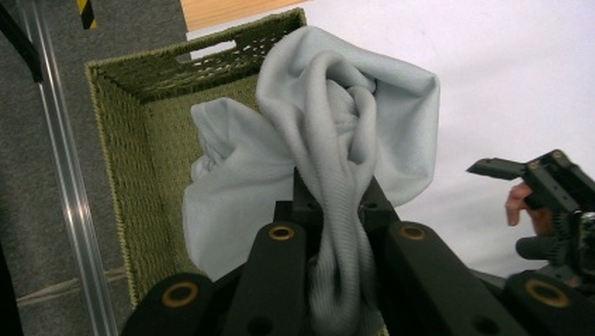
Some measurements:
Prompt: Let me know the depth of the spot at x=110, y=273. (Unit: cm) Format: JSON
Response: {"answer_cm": 110.4}

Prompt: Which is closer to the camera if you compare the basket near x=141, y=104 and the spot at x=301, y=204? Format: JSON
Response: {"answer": "spot at x=301, y=204"}

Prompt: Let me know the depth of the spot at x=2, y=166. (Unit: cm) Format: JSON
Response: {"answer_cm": 113.8}

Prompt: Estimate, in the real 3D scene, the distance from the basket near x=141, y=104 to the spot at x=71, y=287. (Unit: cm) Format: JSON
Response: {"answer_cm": 102.7}

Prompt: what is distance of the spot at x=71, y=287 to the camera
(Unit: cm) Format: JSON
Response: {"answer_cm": 110.5}

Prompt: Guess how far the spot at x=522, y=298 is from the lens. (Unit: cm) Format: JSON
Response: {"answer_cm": 5.5}

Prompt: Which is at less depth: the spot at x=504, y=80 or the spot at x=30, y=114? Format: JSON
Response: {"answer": "spot at x=504, y=80"}

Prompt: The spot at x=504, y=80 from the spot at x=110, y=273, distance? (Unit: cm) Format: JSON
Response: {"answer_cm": 129.2}

